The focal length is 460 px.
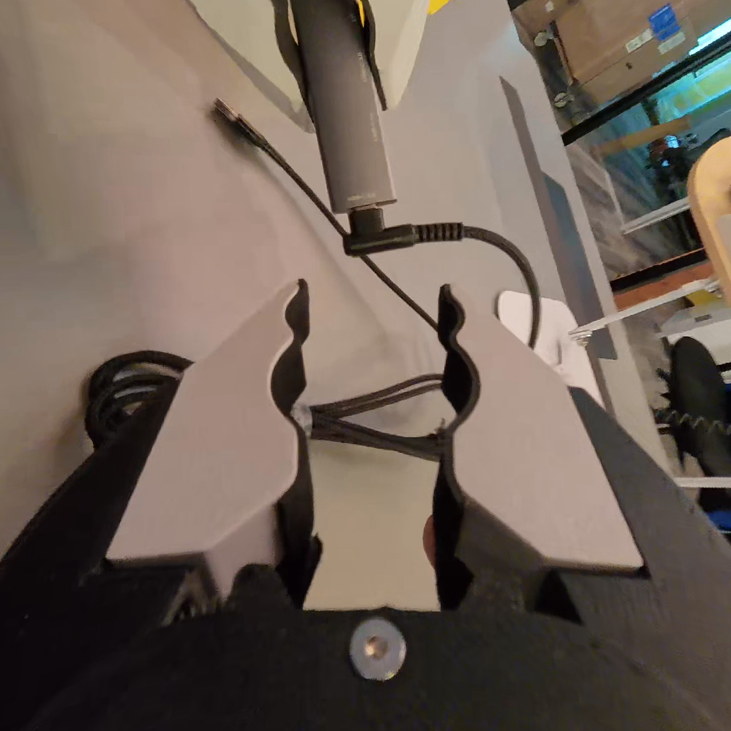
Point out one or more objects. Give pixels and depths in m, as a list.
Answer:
- hub (348, 117): 0.140 m
- grey table (4, 141): 0.165 m
- plug (374, 236): 0.147 m

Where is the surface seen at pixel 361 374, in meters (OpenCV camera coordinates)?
(-0.002, 0.003, 0.260)

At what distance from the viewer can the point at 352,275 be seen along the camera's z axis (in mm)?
276

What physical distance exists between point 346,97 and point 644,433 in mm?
579

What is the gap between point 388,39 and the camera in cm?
13.2

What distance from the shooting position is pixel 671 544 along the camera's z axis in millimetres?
65

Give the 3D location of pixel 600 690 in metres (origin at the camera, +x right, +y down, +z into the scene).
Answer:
(0.024, 0.033, 0.049)

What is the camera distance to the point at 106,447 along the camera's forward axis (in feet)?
0.264

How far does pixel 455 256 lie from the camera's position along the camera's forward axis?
0.368 m

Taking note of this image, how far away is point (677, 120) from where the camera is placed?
141.99 inches

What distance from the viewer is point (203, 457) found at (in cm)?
7.8

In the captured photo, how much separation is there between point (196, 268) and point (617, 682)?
20.2 centimetres

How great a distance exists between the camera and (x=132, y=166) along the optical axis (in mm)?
196
